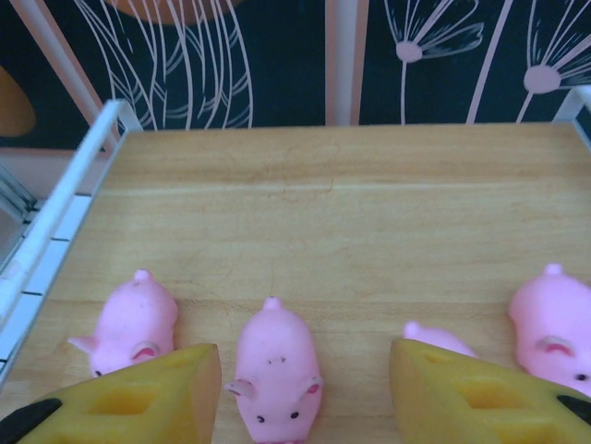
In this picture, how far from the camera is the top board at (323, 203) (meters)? I'd say 0.200 meters.
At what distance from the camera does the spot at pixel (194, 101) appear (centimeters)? 47.6 centimeters from the camera.
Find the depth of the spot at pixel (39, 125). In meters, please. Its depth is about 0.546 meters.
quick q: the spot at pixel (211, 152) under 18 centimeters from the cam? No
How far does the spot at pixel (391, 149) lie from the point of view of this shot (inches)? Its depth is about 8.7 inches.
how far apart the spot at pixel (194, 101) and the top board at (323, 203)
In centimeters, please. Around 34.7 centimeters, point to point.
